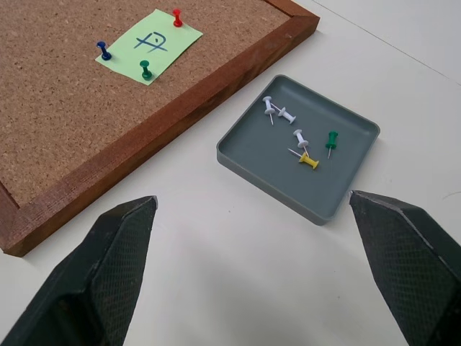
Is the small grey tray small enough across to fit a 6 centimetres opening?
No
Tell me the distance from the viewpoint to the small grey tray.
Roughly 20.0 centimetres
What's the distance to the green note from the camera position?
Roughly 23.4 centimetres
